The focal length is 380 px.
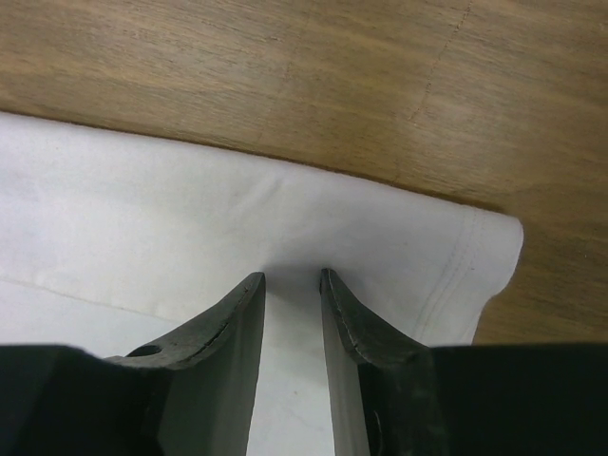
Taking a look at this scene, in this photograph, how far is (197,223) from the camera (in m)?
0.145

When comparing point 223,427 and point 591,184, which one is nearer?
point 223,427

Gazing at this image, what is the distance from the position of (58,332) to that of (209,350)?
0.142 metres

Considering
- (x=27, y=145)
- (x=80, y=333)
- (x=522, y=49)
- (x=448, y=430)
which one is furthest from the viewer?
(x=80, y=333)

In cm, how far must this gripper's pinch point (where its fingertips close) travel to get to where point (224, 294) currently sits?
3.0

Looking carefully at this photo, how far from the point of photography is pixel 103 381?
0.037m

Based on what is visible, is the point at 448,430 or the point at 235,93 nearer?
the point at 448,430

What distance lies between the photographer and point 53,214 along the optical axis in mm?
151

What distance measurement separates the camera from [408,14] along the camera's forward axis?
0.377 feet

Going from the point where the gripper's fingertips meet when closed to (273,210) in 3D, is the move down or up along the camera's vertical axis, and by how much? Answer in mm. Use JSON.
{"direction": "up", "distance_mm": 27}

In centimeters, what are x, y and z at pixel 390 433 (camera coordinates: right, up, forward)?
(1.0, -2.4, 4.4)

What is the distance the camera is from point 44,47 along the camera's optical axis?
0.426ft

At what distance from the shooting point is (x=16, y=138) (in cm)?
14.0

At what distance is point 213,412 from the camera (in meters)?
0.066

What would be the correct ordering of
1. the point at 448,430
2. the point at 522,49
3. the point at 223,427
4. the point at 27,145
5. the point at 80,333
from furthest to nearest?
the point at 80,333 > the point at 27,145 > the point at 522,49 > the point at 223,427 > the point at 448,430

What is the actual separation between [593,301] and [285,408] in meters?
0.137

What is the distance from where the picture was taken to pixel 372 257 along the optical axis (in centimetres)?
14.4

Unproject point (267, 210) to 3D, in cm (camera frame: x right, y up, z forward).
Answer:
(-1.4, 0.8, 14.0)

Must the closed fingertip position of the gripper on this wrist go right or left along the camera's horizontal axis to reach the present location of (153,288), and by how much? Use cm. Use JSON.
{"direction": "left", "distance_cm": 6.0}

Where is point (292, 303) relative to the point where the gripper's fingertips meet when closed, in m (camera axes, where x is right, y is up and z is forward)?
(0.000, -0.011, 0.006)

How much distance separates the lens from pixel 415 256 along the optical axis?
0.141 metres

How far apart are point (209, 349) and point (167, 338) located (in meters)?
0.014

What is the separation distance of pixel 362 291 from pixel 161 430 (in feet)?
0.352

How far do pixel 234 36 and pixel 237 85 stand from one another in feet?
0.049

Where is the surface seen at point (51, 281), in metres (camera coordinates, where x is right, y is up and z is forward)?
(-0.112, -0.022, 0.163)

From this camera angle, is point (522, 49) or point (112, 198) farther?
point (112, 198)

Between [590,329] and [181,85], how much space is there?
18.1 cm
